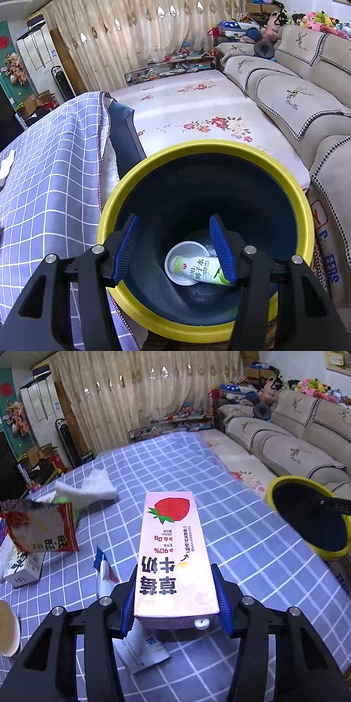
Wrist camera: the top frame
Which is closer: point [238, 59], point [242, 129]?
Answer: Point [242, 129]
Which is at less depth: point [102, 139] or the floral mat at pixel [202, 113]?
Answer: Point [102, 139]
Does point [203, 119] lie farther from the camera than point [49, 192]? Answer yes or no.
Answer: Yes
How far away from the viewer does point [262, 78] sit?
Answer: 0.902 meters
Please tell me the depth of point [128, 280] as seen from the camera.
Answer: 0.144 meters
